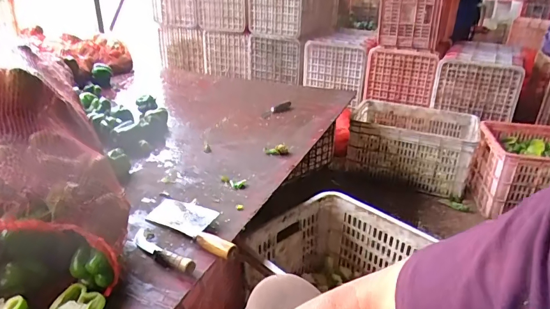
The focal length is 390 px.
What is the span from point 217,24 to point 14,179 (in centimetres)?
198.0

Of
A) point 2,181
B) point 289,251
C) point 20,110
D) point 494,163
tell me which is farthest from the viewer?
point 494,163

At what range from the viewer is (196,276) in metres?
0.713

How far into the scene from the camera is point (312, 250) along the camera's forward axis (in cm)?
108.5

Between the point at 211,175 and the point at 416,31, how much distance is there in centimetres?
122.4

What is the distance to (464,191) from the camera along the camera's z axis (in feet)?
5.077

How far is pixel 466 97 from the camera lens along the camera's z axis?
1.658 m

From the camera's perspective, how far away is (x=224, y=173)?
102.7cm

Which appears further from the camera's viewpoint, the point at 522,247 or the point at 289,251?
the point at 289,251

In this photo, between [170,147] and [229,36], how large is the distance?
4.019ft

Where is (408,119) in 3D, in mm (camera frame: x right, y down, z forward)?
(608, -161, 1775)

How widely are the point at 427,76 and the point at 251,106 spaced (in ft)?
2.701

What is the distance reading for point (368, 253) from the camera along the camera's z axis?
1.041 metres

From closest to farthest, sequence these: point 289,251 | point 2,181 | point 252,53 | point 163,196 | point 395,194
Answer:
point 2,181 → point 163,196 → point 289,251 → point 395,194 → point 252,53

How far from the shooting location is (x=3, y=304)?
568 millimetres

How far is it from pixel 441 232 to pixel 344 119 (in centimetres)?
68.5

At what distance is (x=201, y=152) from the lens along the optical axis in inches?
46.27

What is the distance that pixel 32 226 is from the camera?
0.609 m

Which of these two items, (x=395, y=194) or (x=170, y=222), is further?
(x=395, y=194)

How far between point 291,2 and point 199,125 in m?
0.908

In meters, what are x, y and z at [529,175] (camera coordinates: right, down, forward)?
(0.862, 0.072, 1.324)

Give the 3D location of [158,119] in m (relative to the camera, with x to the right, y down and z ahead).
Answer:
(-0.373, -0.114, 1.252)

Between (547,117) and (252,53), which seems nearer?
(547,117)
